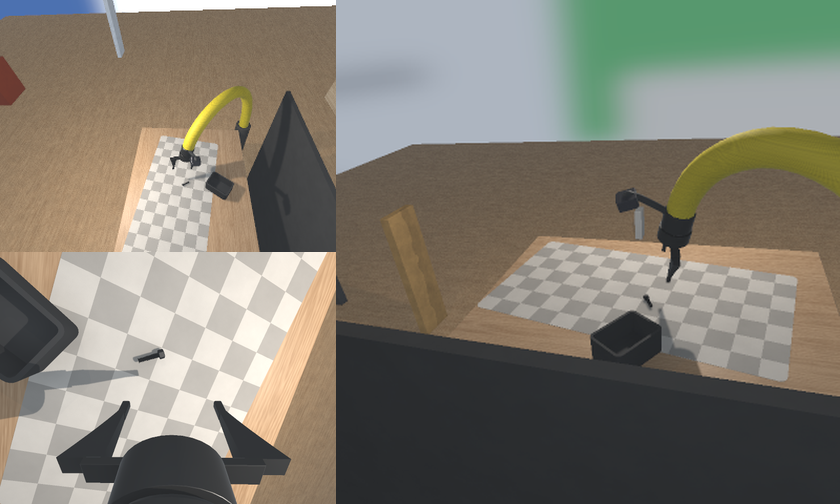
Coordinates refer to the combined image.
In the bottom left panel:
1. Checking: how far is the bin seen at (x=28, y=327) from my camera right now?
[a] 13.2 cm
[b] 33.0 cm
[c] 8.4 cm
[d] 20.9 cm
d
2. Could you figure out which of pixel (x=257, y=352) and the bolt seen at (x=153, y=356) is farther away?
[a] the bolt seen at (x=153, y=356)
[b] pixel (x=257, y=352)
b
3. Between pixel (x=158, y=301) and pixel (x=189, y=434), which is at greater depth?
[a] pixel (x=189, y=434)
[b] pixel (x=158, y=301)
a
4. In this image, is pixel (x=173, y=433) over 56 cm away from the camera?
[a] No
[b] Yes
a
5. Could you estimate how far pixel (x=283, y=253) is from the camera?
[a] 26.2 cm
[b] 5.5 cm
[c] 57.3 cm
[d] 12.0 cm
a
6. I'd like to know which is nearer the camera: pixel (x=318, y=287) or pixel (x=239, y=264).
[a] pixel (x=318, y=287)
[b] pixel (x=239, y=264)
b
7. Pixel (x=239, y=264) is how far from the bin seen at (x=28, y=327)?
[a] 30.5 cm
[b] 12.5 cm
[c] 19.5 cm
a
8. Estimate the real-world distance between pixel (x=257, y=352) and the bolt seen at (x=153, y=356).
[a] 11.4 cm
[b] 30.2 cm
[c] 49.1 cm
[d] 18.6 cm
d
